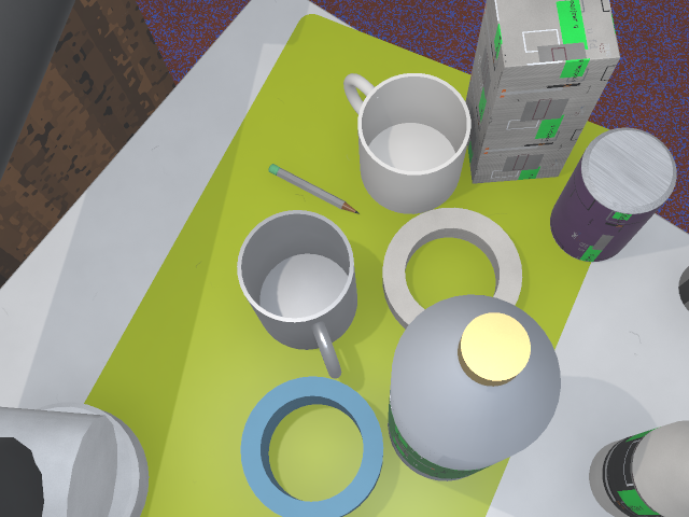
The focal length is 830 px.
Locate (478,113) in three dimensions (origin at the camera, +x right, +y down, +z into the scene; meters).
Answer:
(0.105, -0.114, 0.650)

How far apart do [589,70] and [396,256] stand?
214mm

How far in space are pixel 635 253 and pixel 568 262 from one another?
0.056 m

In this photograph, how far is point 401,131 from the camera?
729 millimetres

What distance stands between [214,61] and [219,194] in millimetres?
132

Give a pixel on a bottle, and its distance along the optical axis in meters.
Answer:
(686, 471), 0.472 meters

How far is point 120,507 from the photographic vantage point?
24.12 inches

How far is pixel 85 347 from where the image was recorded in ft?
2.253

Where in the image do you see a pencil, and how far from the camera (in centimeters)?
(310,187), 71.2 centimeters

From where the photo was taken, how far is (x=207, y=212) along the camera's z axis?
718 millimetres

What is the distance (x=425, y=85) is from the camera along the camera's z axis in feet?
2.182

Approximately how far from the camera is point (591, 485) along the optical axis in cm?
63.3

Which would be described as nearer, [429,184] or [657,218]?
[429,184]

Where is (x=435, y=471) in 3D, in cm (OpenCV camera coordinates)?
(6.0, 14.0, 54.6)

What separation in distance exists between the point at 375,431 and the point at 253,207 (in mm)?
227

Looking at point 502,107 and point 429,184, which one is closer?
point 502,107

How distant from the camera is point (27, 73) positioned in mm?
387

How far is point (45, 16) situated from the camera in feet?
1.300

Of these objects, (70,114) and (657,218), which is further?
(70,114)
